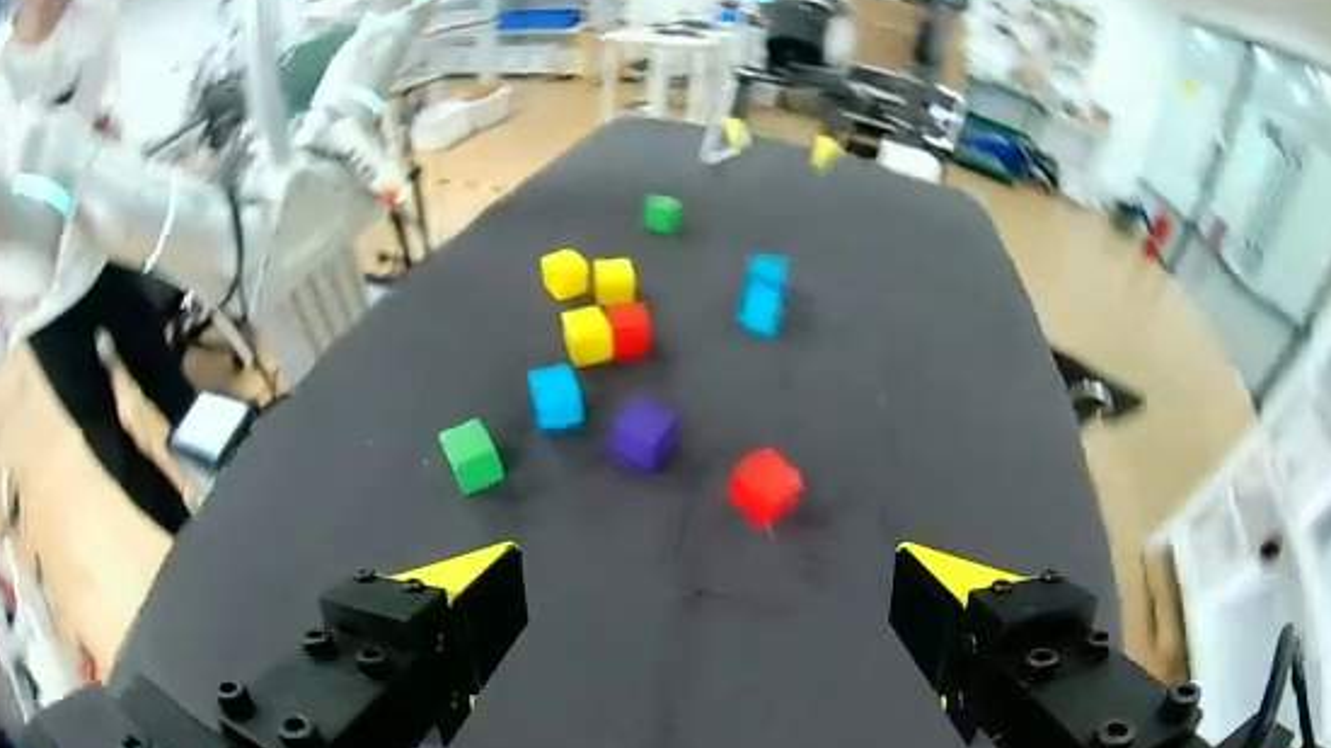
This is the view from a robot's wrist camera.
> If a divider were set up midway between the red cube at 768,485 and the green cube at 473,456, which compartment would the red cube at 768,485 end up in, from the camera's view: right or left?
Right.
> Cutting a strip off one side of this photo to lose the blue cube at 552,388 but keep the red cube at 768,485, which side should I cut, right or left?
Left.
